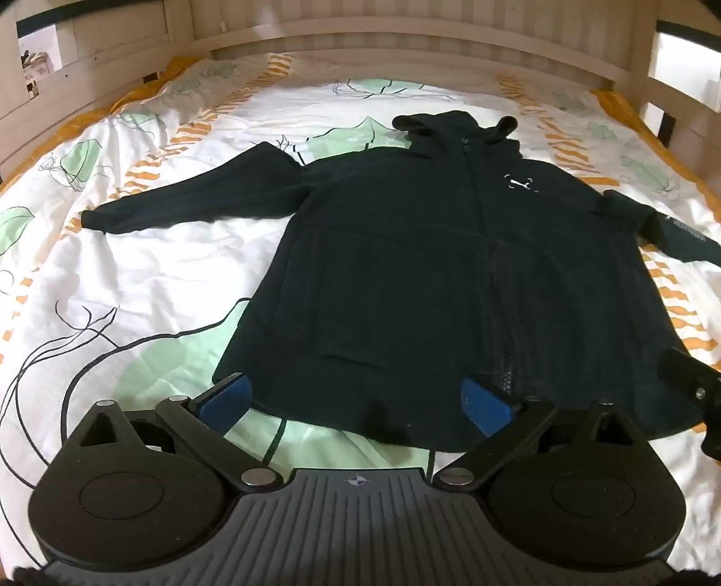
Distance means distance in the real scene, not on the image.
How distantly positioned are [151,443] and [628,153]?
3.180 ft

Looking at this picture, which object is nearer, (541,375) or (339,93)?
(541,375)

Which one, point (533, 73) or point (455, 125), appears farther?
point (533, 73)

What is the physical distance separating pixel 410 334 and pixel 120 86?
1.21 metres

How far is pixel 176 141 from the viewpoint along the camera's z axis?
617mm

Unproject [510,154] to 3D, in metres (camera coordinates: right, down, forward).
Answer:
(0.251, -0.241, 0.472)

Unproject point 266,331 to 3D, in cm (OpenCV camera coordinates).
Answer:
(-6.3, 2.0, 22.6)

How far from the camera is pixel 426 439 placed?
7.13 inches

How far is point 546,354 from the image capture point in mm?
232

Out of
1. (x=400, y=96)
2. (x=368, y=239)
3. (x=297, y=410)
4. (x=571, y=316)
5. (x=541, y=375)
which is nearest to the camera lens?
(x=297, y=410)

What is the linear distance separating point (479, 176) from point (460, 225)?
13.4 cm

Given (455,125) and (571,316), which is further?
(455,125)

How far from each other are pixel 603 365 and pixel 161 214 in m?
0.53

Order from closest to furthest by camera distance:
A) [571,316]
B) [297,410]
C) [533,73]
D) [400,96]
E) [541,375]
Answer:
[297,410], [541,375], [571,316], [400,96], [533,73]

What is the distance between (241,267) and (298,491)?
28.1 centimetres

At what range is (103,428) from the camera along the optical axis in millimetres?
70

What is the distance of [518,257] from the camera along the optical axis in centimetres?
30.4

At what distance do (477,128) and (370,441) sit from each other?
0.57 m

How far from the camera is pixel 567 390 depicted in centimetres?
20.9

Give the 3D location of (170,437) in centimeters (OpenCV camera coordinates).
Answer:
(-5.3, 3.9, 7.9)

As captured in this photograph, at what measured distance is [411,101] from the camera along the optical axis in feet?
2.25

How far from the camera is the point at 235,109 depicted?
719mm

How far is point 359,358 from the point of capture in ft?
0.74
